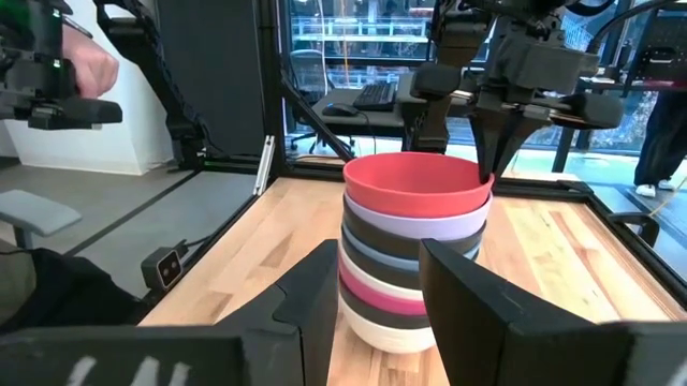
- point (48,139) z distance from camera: 3.18 metres
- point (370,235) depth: 0.32 metres
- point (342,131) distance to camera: 1.22 metres
